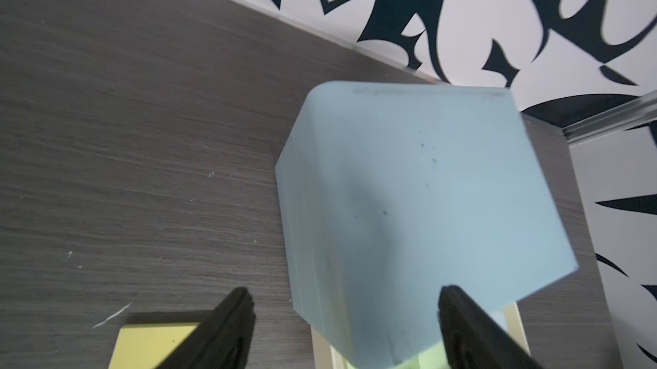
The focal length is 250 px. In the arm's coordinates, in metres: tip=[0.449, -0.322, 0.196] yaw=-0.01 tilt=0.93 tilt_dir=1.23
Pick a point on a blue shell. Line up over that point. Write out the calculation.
Blue shell: at (404, 195)
Spot straight below the gripper: (267, 282)
Offset right in the picture ≈ 0.040 m
Offset up in the picture ≈ 0.044 m
Picture right, in the arm's axes = (cos(yaw), sin(yaw)) = (cos(-0.01), sin(-0.01)) = (1.000, -0.010)
Picture up, in the arm's axes = (-sin(yaw), cos(yaw)) = (0.010, 1.000)
Move = offset right × picture right + offset up × picture up = 0.040 × (1.000, -0.010) + 0.044 × (0.010, 1.000) = (0.040, 0.044) m
New position = tip + move = (0.449, -0.322) + (0.040, 0.044) = (0.489, -0.278) m
Length of the move = √(0.040² + 0.044²) = 0.059 m
Lined up to begin with (within 0.02 m)? 0.059 ≥ 0.02, so no
